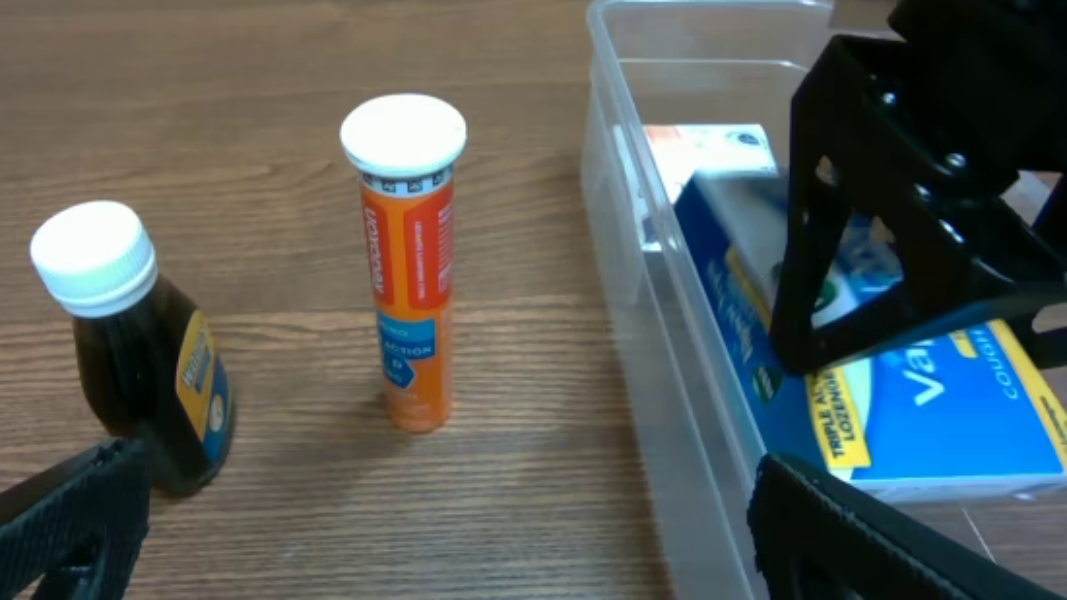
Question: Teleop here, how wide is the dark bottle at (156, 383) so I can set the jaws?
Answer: Roughly 1.7 inches.

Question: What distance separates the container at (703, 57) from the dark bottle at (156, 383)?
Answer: Roughly 12.1 inches.

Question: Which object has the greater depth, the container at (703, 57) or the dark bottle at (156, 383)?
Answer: The container.

